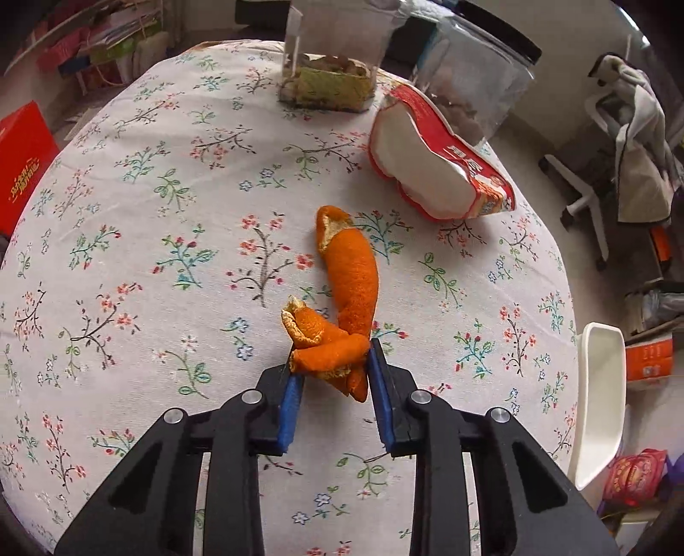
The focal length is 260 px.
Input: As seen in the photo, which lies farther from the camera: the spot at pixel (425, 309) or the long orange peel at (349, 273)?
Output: The spot at pixel (425, 309), it's more distant.
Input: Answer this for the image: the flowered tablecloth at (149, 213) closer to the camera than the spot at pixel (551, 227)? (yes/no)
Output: yes
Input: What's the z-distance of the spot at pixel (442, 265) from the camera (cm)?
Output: 18.0 centimetres from the camera.
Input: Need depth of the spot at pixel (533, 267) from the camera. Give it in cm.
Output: About 20.9 centimetres.
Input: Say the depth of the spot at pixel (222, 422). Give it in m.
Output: 0.065 metres.
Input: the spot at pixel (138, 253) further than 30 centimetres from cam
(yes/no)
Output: no
